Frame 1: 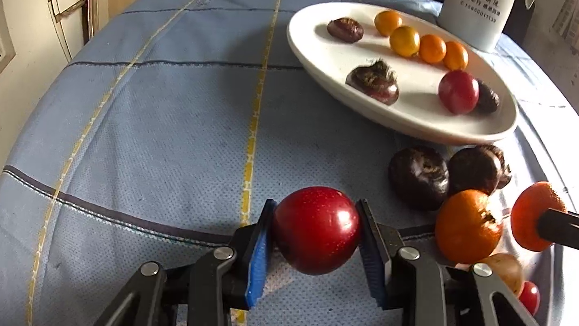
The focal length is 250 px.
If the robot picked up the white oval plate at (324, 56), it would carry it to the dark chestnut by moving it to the right in the frame.
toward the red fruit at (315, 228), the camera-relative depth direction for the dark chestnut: closer
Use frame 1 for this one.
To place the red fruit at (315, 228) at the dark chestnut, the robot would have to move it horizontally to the right in the image.
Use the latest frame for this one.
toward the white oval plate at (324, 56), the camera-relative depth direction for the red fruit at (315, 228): farther
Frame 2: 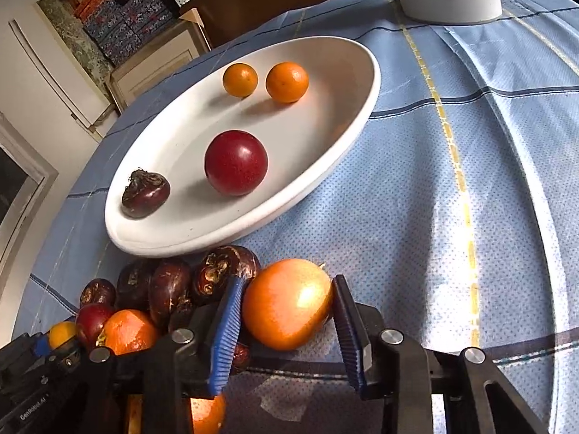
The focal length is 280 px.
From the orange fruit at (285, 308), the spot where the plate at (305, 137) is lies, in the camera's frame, 13 millimeters to the right, 90 millimeters up and 95 millimeters forward.
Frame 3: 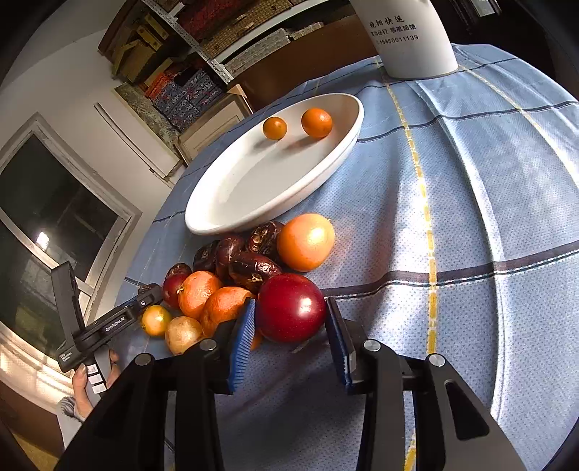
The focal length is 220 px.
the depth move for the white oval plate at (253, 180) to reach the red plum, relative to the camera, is closer
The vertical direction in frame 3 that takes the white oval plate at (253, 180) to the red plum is down.
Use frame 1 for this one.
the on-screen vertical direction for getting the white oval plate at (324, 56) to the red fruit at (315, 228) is down
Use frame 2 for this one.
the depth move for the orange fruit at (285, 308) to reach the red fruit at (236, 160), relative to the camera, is farther
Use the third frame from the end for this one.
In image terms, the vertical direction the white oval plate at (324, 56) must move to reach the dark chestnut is down.
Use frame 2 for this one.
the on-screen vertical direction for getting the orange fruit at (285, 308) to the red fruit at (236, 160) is up
